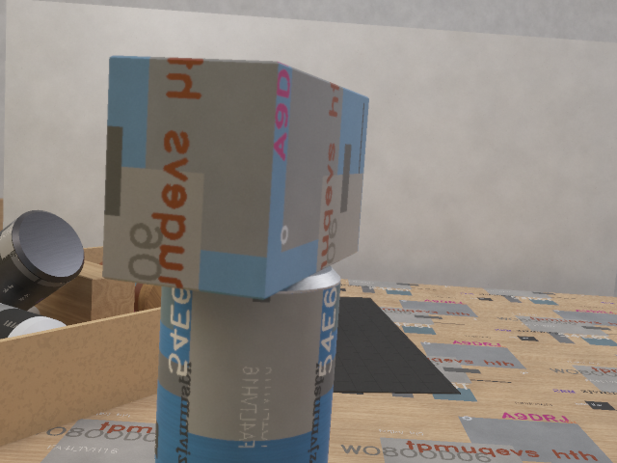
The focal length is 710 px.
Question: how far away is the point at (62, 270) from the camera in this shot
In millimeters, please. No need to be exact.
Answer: 646 mm

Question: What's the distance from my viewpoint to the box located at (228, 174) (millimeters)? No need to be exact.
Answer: 226 mm

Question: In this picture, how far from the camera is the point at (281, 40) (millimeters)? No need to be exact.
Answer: 1275 mm

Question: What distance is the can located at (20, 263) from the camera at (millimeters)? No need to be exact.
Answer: 623 mm

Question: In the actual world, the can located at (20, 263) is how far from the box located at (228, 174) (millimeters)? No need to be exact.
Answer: 458 mm

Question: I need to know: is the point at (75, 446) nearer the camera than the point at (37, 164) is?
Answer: yes

